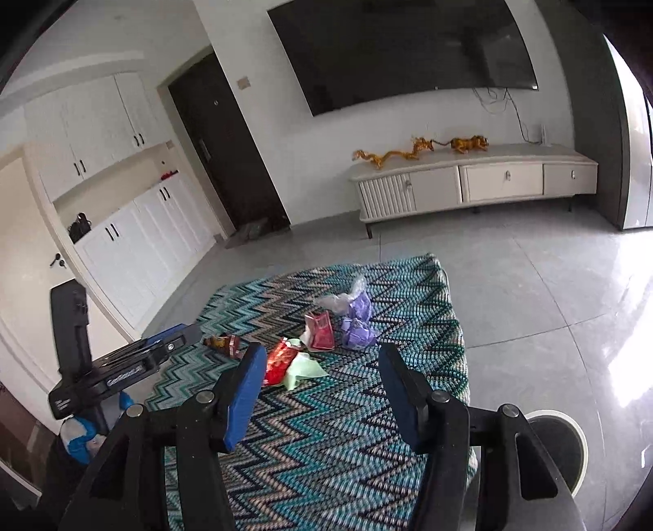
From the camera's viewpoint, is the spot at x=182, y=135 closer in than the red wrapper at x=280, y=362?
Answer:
No
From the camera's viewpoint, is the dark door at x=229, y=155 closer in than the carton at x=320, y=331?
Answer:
No
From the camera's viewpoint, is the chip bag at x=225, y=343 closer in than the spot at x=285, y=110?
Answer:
Yes
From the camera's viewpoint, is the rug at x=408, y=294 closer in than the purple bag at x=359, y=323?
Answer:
No
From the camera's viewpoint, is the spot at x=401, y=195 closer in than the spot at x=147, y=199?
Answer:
Yes
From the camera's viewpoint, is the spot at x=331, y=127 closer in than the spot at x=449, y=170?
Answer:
No
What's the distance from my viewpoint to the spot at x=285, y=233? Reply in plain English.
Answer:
Somewhere near 2.06 meters.
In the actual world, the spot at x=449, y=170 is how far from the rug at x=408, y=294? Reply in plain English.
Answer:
It's about 1.12 meters.
